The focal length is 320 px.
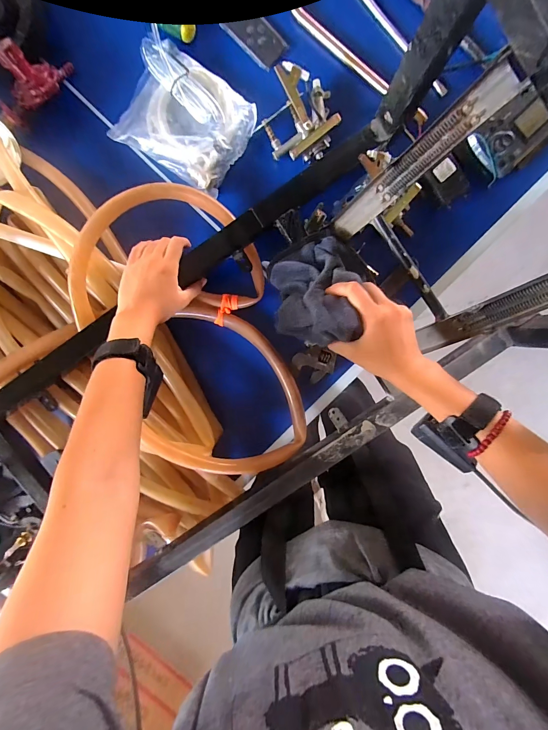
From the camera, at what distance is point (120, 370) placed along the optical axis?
1.015 feet

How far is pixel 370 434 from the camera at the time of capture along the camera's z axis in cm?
44.3

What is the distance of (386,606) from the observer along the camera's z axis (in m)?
0.251

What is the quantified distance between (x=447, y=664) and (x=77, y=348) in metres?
0.512

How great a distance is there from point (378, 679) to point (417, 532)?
244 millimetres

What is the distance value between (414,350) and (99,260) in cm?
41.9

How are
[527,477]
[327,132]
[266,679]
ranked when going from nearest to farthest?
[266,679] → [527,477] → [327,132]

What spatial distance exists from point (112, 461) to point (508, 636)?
297mm

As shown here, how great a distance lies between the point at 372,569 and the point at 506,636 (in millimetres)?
153

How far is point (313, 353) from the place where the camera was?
0.493m

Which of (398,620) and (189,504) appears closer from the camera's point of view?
(398,620)

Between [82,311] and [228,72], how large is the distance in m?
0.385

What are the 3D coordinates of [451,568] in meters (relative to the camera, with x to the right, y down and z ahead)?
(0.203, 0.233, 0.365)

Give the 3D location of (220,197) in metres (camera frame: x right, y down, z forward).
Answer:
(-0.078, -0.247, 0.472)

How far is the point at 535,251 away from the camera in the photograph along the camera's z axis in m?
0.466

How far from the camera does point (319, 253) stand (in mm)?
404

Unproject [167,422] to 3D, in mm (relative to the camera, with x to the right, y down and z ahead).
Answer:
(-160, 87, 479)

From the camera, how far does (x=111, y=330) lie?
1.214 feet

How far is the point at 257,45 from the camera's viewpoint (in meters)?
0.436

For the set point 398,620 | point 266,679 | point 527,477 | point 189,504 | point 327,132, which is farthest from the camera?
point 189,504

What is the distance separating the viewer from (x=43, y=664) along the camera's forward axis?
5.76 inches

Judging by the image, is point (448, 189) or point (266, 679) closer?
point (266, 679)

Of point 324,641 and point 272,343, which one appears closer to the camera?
point 324,641
